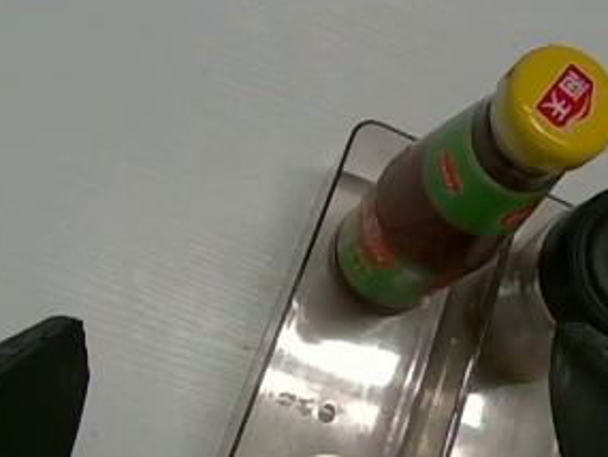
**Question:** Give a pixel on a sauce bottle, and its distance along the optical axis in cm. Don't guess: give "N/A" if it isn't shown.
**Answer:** (457, 182), 25.8 centimeters

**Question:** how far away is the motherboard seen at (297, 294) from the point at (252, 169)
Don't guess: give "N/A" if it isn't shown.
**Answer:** N/A

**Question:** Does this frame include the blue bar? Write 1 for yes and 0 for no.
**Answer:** 0

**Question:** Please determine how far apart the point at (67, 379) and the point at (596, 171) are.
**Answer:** Close to 35.6 centimeters.

